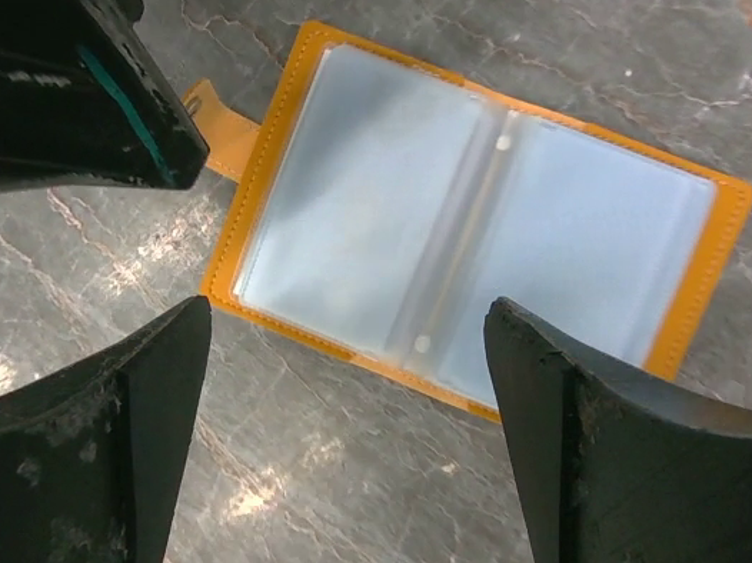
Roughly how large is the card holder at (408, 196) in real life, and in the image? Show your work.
Real span ≈ 16.1 cm
Edge pixels: (249, 161), (694, 329)
Apparent span = √((694 - 249)² + (329 - 161)²) = 476 px
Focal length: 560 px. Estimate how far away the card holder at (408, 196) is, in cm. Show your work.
Depth = focal length · real span / apparent span = 560 · 16.1 / 476 = 18.9 cm
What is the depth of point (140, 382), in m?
0.100
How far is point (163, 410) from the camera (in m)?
0.112
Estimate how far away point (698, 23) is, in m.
0.186
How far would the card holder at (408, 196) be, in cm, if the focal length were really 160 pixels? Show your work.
Depth = focal length · real span / apparent span = 160 · 16.1 / 476 = 5.4 cm
